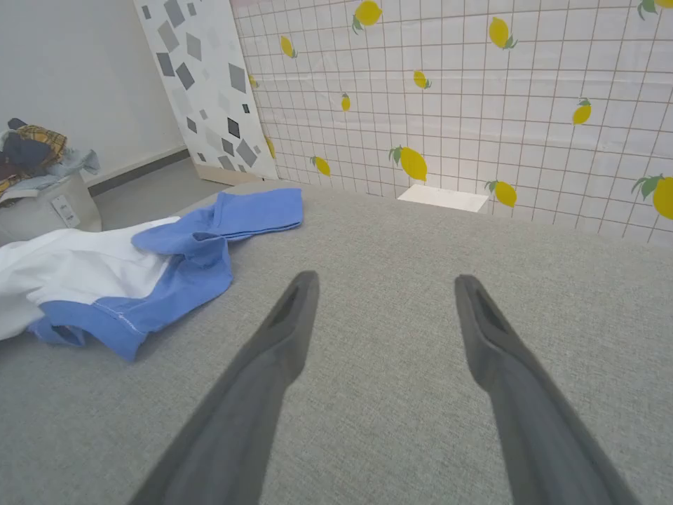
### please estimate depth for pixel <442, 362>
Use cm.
Along the camera's viewing axis, pixel <442, 362> is 20.9 cm out.

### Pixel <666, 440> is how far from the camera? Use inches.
The camera is separated from pixel <666, 440> by 5.8 in.

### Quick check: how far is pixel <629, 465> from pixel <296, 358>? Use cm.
Taking depth into account, pixel <629, 465> and pixel <296, 358> are 17.2 cm apart.

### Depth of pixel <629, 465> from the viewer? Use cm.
The distance between the lens and pixel <629, 465> is 14.3 cm.

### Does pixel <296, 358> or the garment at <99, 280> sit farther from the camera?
Of the pair pixel <296, 358> and the garment at <99, 280>, the one farther out is the garment at <99, 280>.

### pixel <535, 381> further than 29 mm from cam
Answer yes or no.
yes

